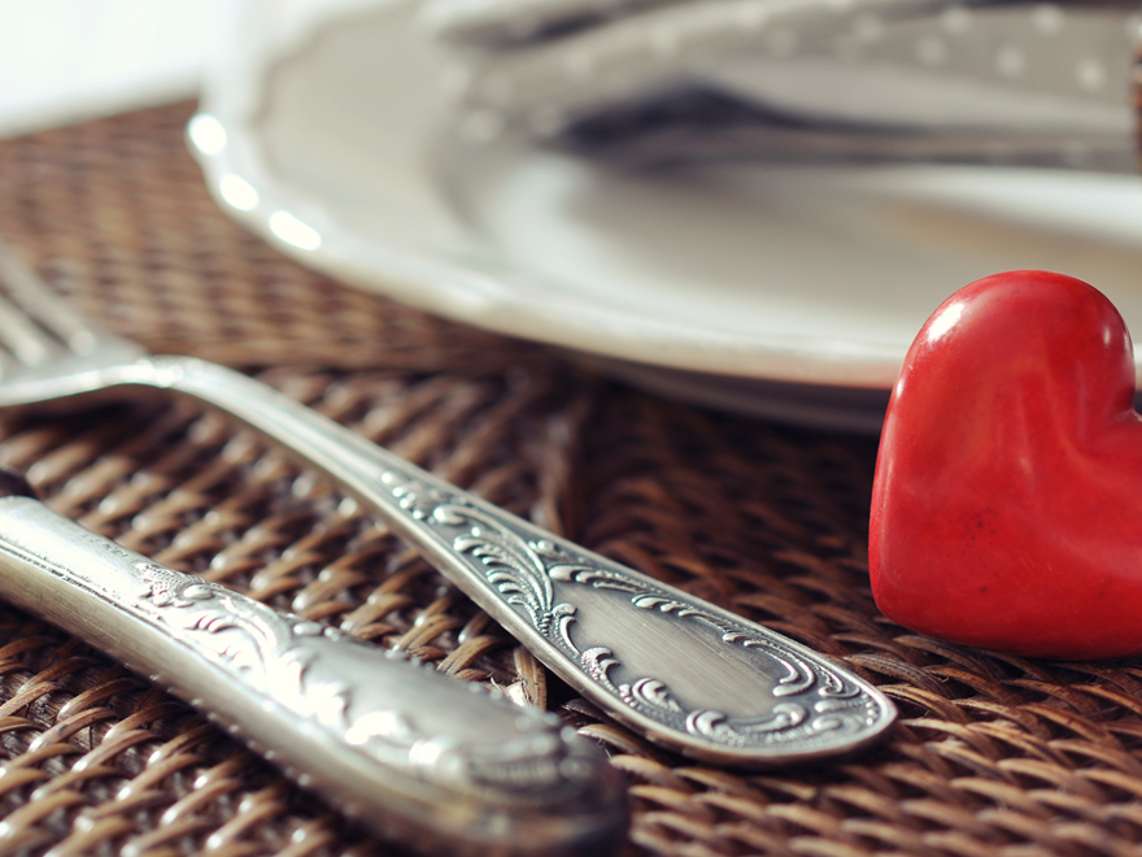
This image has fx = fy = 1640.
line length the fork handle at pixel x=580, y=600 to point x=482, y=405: 9 cm
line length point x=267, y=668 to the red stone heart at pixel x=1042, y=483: 11 cm
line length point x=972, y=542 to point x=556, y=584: 6 cm
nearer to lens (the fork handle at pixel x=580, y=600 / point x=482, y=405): The fork handle at pixel x=580, y=600
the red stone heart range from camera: 23 cm
